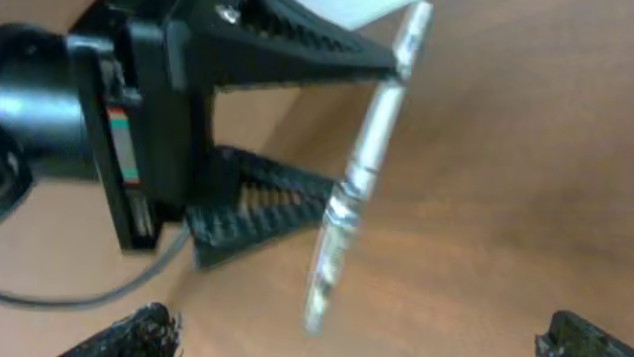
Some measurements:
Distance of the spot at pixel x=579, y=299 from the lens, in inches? About 10.3 inches
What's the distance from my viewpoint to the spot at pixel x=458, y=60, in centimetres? About 53.7 centimetres
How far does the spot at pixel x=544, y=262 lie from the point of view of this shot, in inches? About 11.6 inches
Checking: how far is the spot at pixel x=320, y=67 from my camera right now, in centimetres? About 14.7 centimetres
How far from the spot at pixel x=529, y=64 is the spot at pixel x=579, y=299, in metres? About 0.256 metres
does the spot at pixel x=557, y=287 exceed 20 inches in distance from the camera Nope
